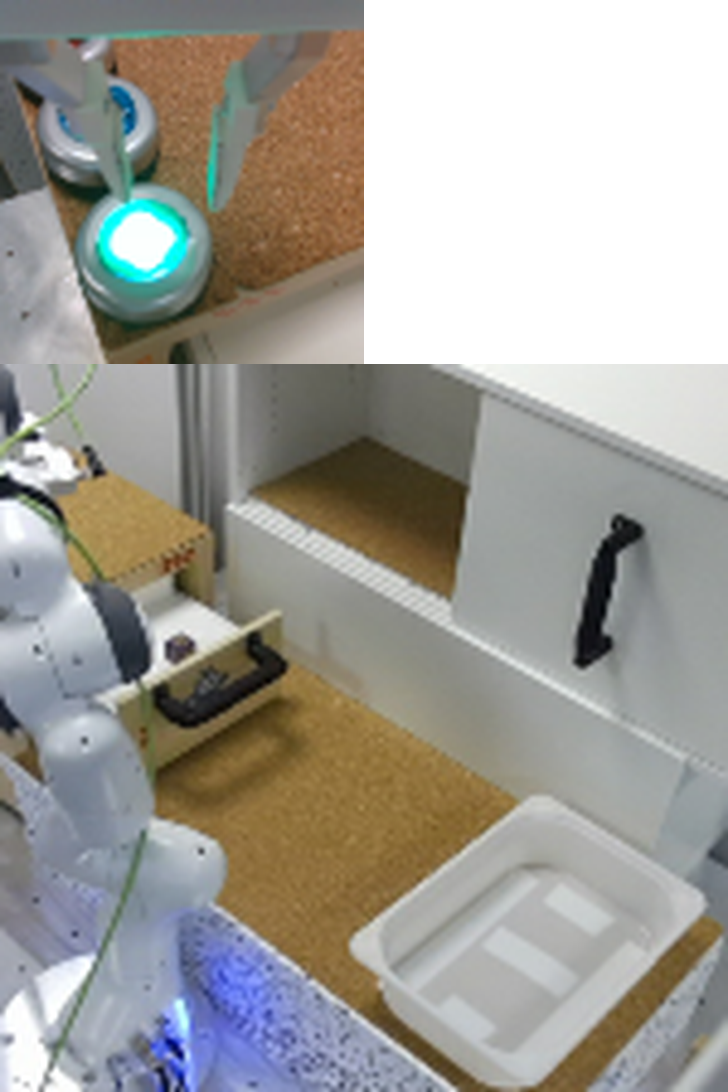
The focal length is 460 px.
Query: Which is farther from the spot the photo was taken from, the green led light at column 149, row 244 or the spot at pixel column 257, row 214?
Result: The spot at pixel column 257, row 214
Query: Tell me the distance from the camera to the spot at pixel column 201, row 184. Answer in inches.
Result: 10.9 inches
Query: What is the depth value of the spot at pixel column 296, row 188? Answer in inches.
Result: 11.0 inches
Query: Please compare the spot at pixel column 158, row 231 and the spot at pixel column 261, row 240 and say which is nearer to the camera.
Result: The spot at pixel column 158, row 231
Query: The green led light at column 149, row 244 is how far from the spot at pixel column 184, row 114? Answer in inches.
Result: 4.7 inches
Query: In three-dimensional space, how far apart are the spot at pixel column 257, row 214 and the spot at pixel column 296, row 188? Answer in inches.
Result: 1.2 inches
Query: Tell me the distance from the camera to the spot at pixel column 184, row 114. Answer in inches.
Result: 12.0 inches
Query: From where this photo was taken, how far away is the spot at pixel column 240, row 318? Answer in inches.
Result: 13.5 inches
